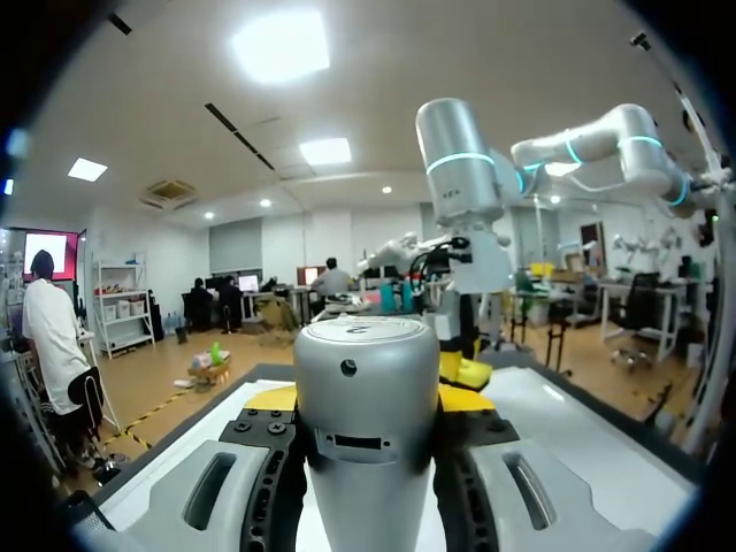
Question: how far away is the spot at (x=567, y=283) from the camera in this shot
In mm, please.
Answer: 3043 mm from the camera.

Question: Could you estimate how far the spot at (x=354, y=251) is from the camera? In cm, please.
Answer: Roughly 472.0 cm from the viewpoint.

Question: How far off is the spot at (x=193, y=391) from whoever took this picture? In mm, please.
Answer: 1681 mm from the camera.

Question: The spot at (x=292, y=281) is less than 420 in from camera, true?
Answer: Yes

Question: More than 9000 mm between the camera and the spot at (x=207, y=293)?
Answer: No

